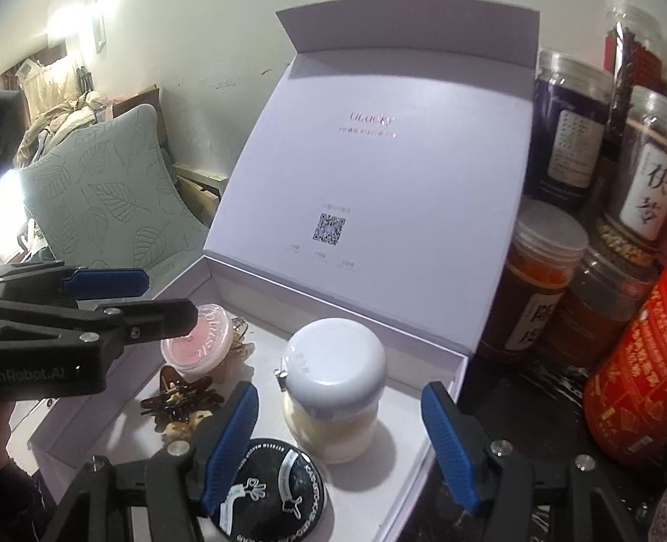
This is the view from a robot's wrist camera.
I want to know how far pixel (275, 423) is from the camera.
191 mm
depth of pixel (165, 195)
771 mm
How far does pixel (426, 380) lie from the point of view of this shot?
191 mm
